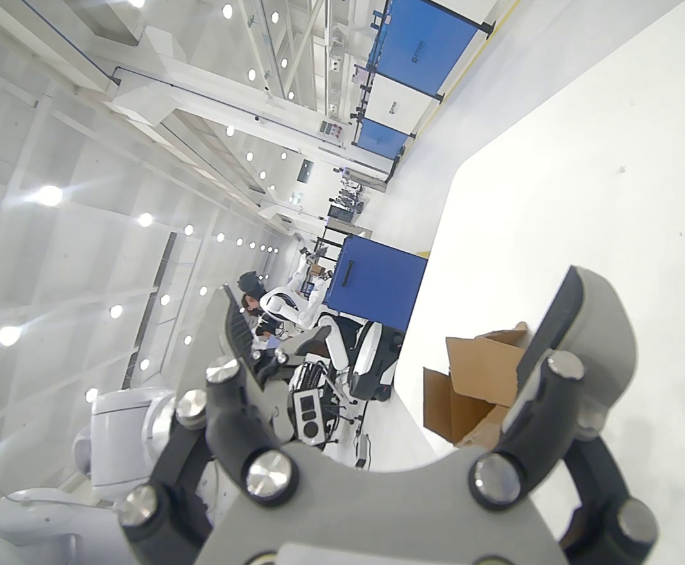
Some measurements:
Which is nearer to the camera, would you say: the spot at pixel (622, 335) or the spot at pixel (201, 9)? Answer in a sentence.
It looks like the spot at pixel (622, 335) is nearer.
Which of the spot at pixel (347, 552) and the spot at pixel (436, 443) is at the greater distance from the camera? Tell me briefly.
the spot at pixel (436, 443)
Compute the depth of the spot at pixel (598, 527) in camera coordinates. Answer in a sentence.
It's 59 millimeters away.
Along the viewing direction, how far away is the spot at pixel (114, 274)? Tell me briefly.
4947 millimeters, roughly.
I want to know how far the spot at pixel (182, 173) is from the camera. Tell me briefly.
5663 millimeters or so.
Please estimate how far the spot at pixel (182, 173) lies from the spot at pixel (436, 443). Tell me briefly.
~6335 millimeters
